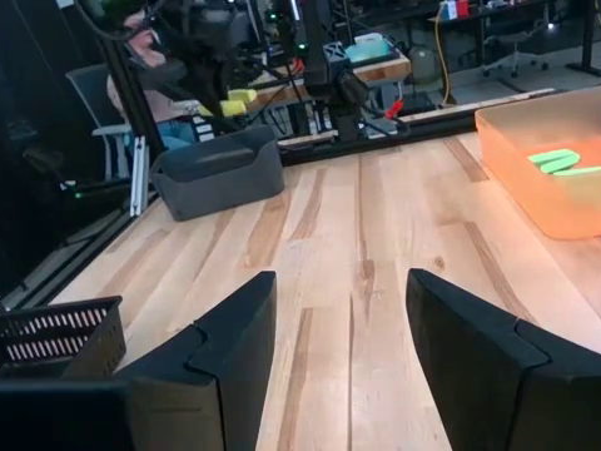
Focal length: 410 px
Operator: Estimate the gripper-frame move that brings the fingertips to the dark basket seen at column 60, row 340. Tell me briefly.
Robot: Looks like 23.9 centimeters left, 16.9 centimeters down and 21.1 centimeters forward.
